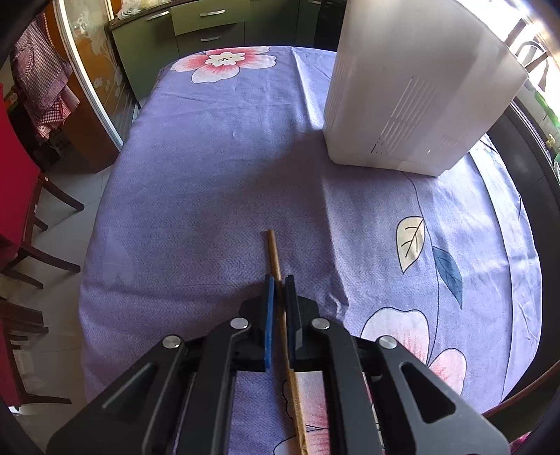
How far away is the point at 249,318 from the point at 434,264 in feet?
0.494

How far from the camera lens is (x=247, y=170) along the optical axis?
0.160m

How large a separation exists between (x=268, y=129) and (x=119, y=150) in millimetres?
1186

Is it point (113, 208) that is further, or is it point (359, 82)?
point (113, 208)

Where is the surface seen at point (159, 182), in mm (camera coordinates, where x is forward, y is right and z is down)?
(153, -97, -38)

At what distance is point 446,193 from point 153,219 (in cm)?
26.8

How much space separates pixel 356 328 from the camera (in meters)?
0.120

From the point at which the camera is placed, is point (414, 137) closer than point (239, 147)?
Yes

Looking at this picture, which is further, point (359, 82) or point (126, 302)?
point (126, 302)

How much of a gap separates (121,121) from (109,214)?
127.9 cm

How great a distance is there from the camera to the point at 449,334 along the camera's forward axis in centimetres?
11.7

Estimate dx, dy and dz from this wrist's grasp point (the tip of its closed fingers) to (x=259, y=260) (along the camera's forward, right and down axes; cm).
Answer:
(0.4, -1.1, -1.5)

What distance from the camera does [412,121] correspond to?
0.113m

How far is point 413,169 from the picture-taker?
6.58 inches

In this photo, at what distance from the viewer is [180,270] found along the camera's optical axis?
0.128m

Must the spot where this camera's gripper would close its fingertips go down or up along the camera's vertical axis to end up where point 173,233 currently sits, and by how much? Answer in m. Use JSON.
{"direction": "up", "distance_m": 0.032}

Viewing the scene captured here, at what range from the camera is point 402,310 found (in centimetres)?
12.5

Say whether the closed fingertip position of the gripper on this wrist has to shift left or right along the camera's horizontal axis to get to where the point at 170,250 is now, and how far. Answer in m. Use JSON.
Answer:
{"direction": "left", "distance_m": 0.073}

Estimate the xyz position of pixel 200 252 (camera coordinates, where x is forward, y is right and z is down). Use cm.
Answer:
(13.4, -5.1, 1.5)

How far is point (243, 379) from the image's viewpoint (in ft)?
0.344

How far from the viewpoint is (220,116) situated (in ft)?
0.610

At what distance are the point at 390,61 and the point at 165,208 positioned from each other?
17.4 cm

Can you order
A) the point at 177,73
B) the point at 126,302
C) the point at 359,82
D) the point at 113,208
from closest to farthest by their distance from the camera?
the point at 359,82 < the point at 126,302 < the point at 113,208 < the point at 177,73

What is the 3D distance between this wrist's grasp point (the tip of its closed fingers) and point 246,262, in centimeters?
2.4

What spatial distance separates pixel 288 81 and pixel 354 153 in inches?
5.76

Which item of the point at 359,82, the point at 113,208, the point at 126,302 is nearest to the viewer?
the point at 359,82

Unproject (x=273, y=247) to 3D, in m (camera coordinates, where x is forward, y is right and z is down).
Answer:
(0.137, -0.003, 0.012)
